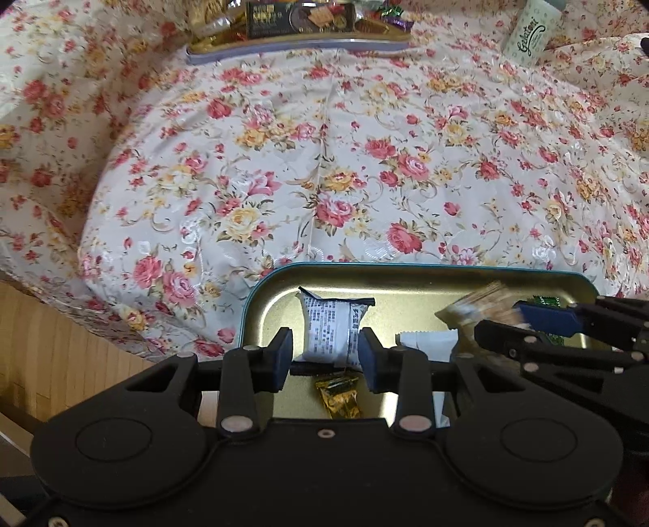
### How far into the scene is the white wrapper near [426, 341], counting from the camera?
From the viewpoint of this photo, the white wrapper near [426, 341] is 19.9 centimetres away.

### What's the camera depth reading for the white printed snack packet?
The camera is separated from the white printed snack packet by 19.0 centimetres.

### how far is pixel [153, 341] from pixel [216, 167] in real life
The 3D distance between pixel [216, 167] and pixel [153, 341] comes to 16.7 centimetres.

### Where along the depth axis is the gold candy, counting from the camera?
The gold candy is at a depth of 18.2 centimetres.

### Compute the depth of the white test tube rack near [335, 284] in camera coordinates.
I'd need a view that shows the white test tube rack, and this one doesn't.

